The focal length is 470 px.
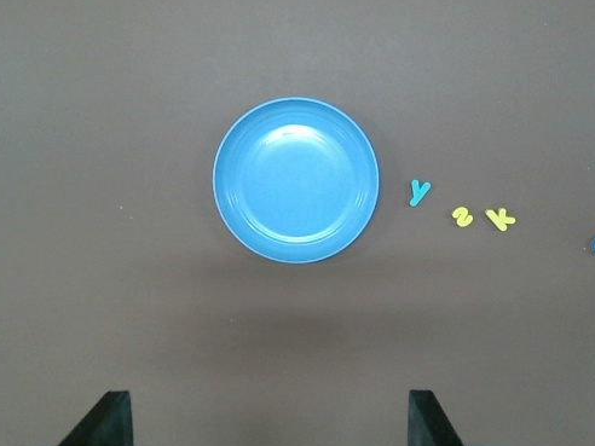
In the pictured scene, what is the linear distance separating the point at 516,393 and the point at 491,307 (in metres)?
0.12

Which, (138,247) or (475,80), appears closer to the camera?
(475,80)

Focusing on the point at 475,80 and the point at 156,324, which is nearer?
the point at 475,80

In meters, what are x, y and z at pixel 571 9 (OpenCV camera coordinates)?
(0.317, -0.248, 0.536)

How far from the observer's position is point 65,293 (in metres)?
0.62

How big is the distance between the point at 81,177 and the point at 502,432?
0.64m

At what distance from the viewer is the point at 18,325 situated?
62.7 centimetres

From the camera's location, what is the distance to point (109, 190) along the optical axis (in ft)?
1.95

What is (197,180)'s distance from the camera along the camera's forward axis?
58.6cm

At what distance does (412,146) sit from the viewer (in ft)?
1.87

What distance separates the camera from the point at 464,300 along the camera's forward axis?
0.59 meters

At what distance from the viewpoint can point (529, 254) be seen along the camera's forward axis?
58.3 centimetres

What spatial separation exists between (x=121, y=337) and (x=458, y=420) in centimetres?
46.3

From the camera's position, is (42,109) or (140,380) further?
(140,380)

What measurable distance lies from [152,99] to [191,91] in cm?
4.9

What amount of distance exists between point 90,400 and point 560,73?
0.73 m

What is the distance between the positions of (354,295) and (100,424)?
0.49 m

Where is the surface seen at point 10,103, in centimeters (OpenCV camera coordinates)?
(-35.8, -14.9, 58.1)

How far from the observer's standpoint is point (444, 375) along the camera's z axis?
24.08 inches

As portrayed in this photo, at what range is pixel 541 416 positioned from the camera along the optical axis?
61.5 cm

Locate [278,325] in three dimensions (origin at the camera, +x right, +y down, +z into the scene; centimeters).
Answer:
(-2.5, 13.4, 61.1)
